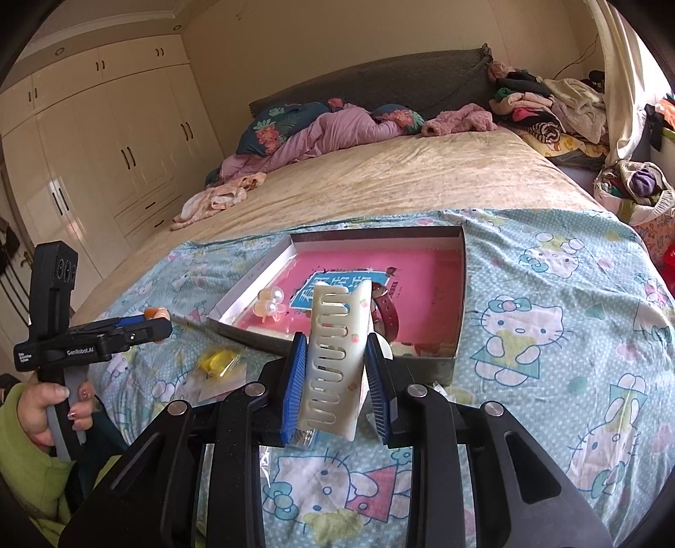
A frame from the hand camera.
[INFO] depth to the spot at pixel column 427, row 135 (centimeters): 117
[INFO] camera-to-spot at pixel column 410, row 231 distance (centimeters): 37
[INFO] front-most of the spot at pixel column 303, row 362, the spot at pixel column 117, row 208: spot at pixel column 303, row 362
